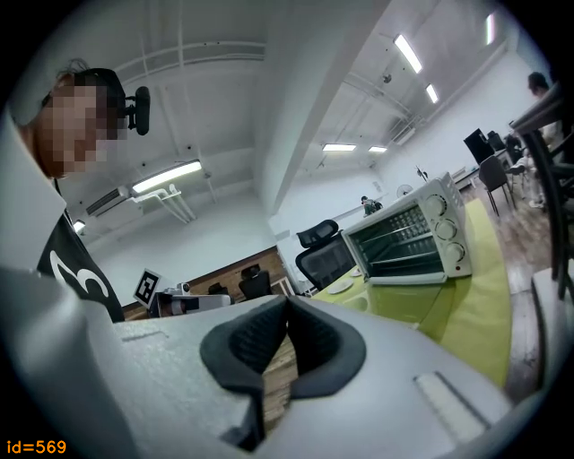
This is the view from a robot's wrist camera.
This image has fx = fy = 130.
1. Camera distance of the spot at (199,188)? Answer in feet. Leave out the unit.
9.1
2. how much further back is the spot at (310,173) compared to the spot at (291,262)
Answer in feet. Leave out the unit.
2.9
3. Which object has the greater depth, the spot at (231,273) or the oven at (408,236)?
spot at (231,273)
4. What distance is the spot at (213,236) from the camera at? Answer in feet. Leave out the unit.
9.8
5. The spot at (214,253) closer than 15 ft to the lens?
yes
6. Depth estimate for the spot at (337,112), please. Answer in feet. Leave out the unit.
8.3
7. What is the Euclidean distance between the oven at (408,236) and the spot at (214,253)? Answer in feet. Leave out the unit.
11.0
